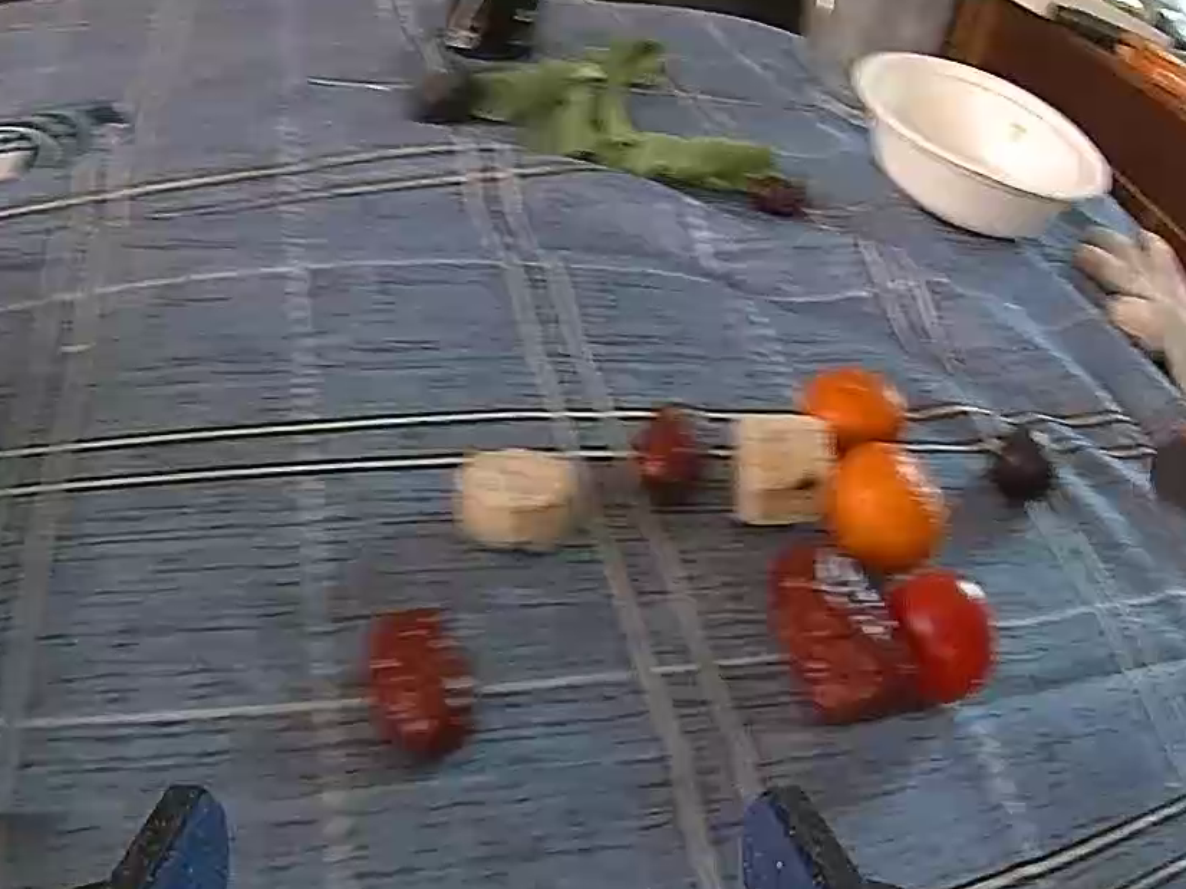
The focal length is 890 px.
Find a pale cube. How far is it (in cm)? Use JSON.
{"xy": [780, 467], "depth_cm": 21.0}
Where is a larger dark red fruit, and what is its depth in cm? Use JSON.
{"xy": [837, 632], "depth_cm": 17.9}
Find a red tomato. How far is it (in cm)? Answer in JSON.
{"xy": [945, 632], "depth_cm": 18.1}
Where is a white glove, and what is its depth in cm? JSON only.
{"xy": [1182, 316], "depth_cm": 32.7}
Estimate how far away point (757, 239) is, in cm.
31.3
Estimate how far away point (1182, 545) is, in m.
0.25
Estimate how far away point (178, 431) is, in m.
0.23
